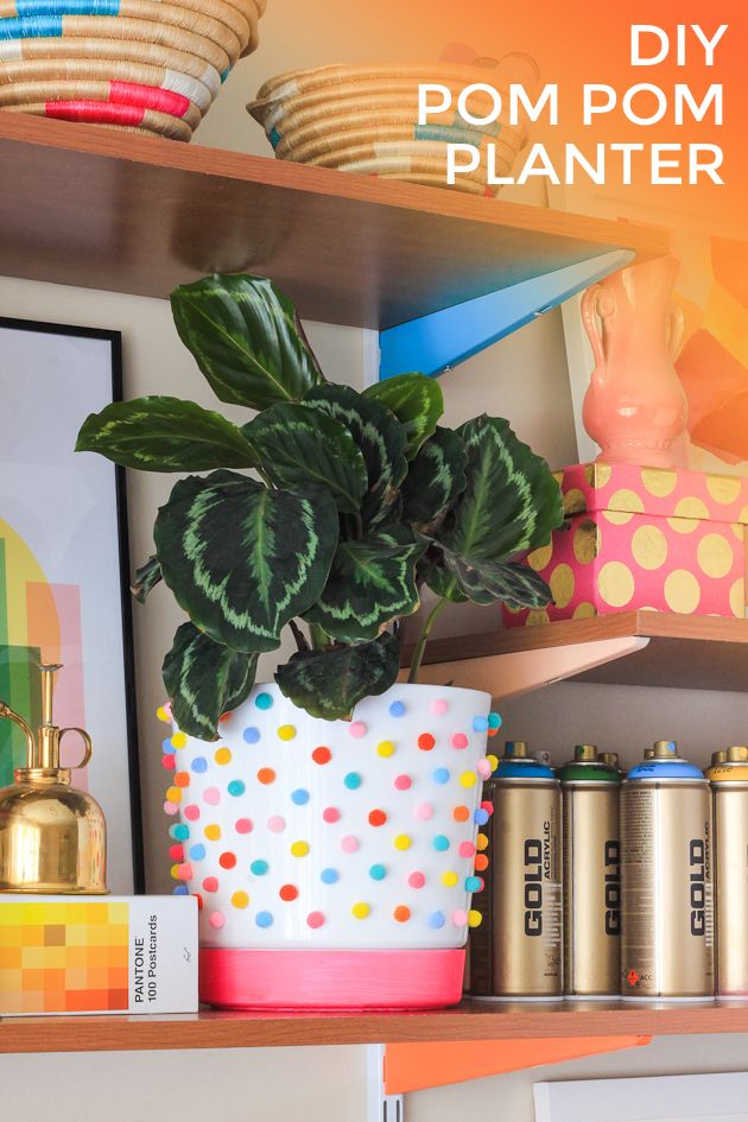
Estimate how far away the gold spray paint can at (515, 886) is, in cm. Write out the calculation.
Edges: (515, 742), (515, 999)
Real span ≈ 18.0 cm
Span in the image = 999 - 742 = 257 px
Focal length ≈ 2550 px
Depth = focal length × real span / span in the image = 2550 × 18.0 / 257 = 178.6 cm
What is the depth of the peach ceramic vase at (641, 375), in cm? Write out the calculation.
Edges: (636, 262), (639, 466)
Real span ≈ 15.0 cm
Span in the image = √((639 - 636)² + (466 - 262)²) = 204 px
Depth = focal length × real span / span in the image = 2550 × 15.0 / 204 = 187.5 cm
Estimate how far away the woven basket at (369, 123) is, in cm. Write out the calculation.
Edges: (252, 99), (526, 143)
Real span ≈ 19.4 cm
Span in the image = √((526 - 252)² + (143 - 99)²) = 278 px
Depth = focal length × real span / span in the image = 2550 × 19.4 / 278 = 177.9 cm
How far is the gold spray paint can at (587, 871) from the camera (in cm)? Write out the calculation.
Edges: (590, 745), (590, 996)
Real span ≈ 17.9 cm
Span in the image = 996 - 745 = 251 px
Depth = focal length × real span / span in the image = 2550 × 17.9 / 251 = 181.9 cm
